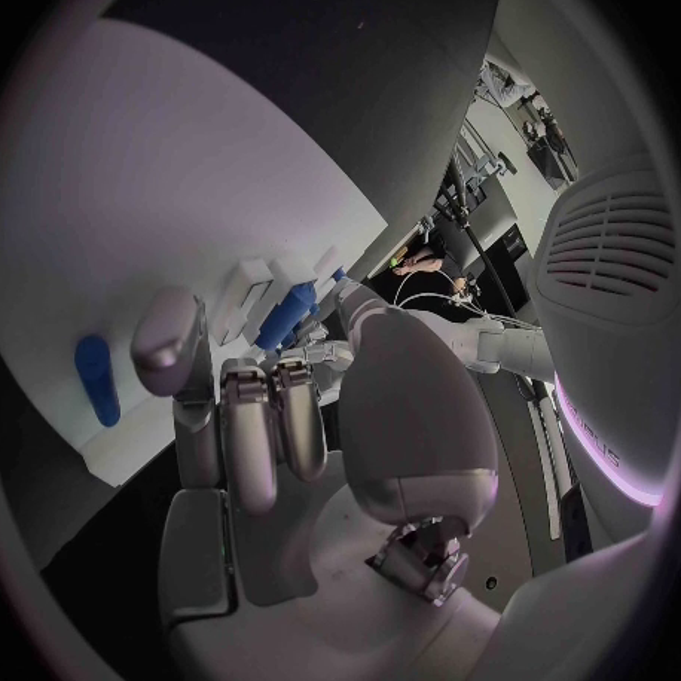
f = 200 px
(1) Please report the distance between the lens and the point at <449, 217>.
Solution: Around 68.5 cm.
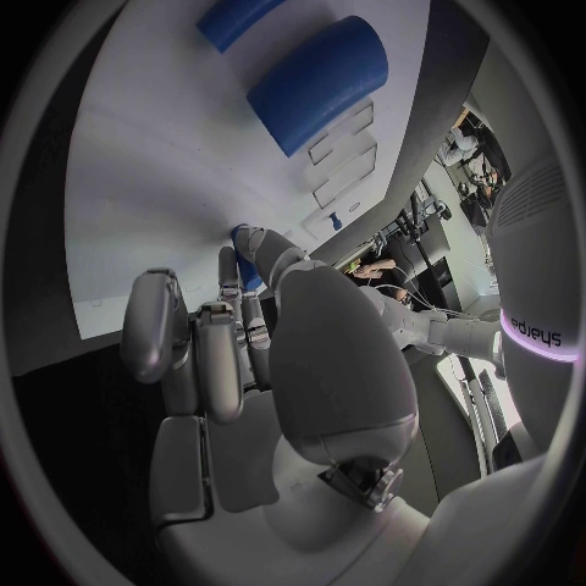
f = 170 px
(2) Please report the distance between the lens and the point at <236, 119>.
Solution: Around 6.6 cm.
